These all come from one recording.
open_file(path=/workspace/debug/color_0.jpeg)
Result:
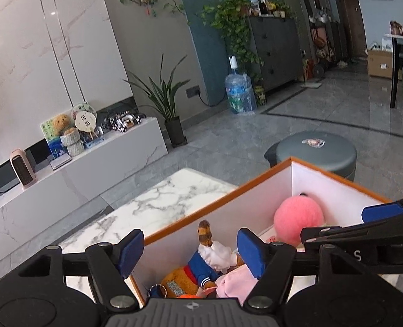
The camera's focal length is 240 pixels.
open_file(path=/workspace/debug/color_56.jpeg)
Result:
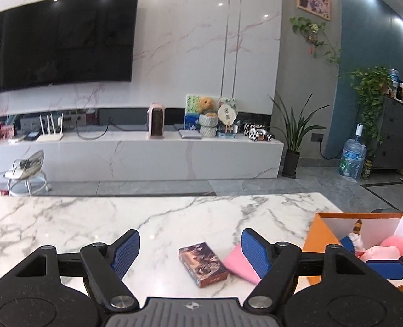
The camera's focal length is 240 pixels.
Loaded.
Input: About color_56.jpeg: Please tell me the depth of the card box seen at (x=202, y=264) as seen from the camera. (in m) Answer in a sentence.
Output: From where the picture was taken, the card box seen at (x=202, y=264) is about 0.39 m away.
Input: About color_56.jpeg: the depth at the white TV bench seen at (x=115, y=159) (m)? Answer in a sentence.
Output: Measured from the camera, the white TV bench seen at (x=115, y=159) is 1.57 m away.
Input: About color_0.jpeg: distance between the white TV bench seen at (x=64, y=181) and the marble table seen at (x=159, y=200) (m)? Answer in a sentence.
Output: The direct distance between the white TV bench seen at (x=64, y=181) and the marble table seen at (x=159, y=200) works out to 1.10 m.
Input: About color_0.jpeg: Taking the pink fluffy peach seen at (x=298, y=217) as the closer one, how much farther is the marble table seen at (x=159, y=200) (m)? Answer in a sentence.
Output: The marble table seen at (x=159, y=200) is more remote from the camera than the pink fluffy peach seen at (x=298, y=217) by 0.25 m.
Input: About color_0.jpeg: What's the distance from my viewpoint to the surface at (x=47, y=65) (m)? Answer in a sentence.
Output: The estimated depth of the surface at (x=47, y=65) from the camera is 1.31 m.
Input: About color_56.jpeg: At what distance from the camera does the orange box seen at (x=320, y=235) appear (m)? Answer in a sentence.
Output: Relative to the camera, the orange box seen at (x=320, y=235) sits at a depth of 0.38 m.
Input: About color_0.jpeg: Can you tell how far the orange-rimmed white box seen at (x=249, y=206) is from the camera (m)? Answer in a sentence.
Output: Relative to the camera, the orange-rimmed white box seen at (x=249, y=206) sits at a depth of 0.34 m.
